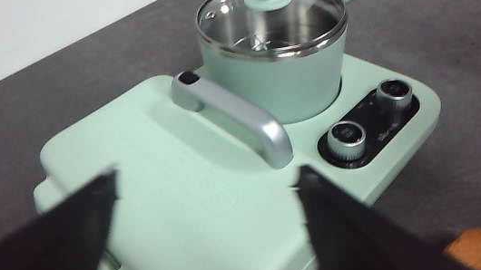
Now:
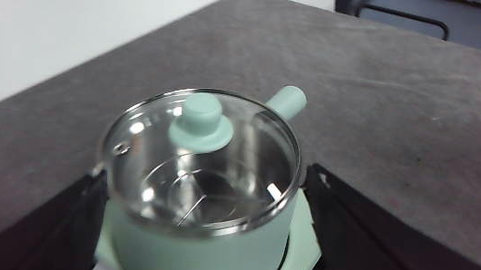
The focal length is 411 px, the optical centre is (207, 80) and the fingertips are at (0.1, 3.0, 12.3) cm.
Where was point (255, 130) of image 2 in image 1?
[312, 4]
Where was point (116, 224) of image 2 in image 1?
[213, 62]
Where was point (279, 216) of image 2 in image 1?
[325, 51]
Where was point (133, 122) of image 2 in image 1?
[221, 5]
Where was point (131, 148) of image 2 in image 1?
[218, 14]
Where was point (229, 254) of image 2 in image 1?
[292, 74]
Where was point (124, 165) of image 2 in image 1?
[215, 31]
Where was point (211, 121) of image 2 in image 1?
out of view
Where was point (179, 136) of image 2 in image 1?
[251, 3]
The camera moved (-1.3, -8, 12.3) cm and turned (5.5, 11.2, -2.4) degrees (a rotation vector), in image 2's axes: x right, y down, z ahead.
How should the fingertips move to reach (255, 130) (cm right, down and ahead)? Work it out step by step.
In image 1: (312, 4)
Lens distortion: small
With the camera's turn undone = (312, 4) rotated by (-5.5, -11.2, 2.4) degrees = (231, 49)
Parallax in y = 49 - 130 = -81 px
Pixels from centre = 49 - 80 = -31 px
Depth = (focal length * move down - pixels from centre * move ahead) / parallax = (411 * (-8) - (-31) * 12.3) / (-81) = (-3288 - (-381.3)) / (-81) = -2906.7 / (-81) = 35.9 cm
Right of the camera = (x - centre x) * depth / focal length = (255 - 207) * 35.9 / 411 = 4.2 cm
Down from the camera = (y - centre y) * depth / focal length = (130 - 80) * 35.9 / 411 = 4.4 cm
Offset = (right, down, depth) - fingertips = (4.2, 4.4, 35.9) - (0.1, 3.0, 12.3) = (4.1, 1.4, 23.6) cm
If I closed now, would that point be between the fingertips? no
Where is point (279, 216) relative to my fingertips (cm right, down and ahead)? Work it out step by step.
In image 1: (325, 51)
Lens distortion: small
With the camera's turn undone = (325, 51) rotated by (-5.5, -11.2, 2.4) degrees = (242, 94)
Parallax in y = 94 - 216 = -122 px
Pixels from centre = 94 - 80 = 14 px
Depth = (focal length * move down - pixels from centre * move ahead) / parallax = (411 * (-8) - 14 * 12.3) / (-122) = (-3288 - 172.2) / (-122) = -3460.2 / (-122) = 28.4 cm
Right of the camera = (x - centre x) * depth / focal length = (279 - 207) * 28.4 / 411 = 5.0 cm
Down from the camera = (y - centre y) * depth / focal length = (216 - 80) * 28.4 / 411 = 9.4 cm
Offset = (right, down, depth) - fingertips = (5.0, 9.4, 28.4) - (0.1, 3.0, 12.3) = (4.9, 6.4, 16.1) cm
If I closed now, would that point be between the fingertips? no
